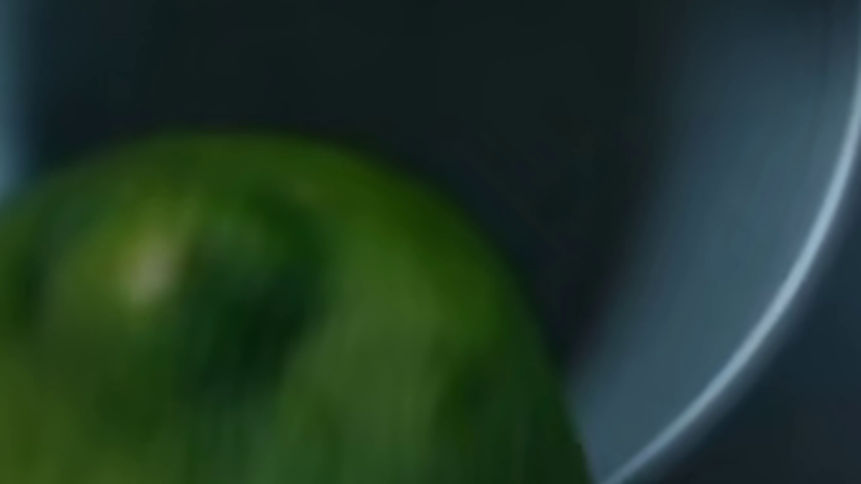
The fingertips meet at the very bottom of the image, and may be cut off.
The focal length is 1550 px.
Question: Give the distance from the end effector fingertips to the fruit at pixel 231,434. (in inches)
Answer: roughly 0.8 in

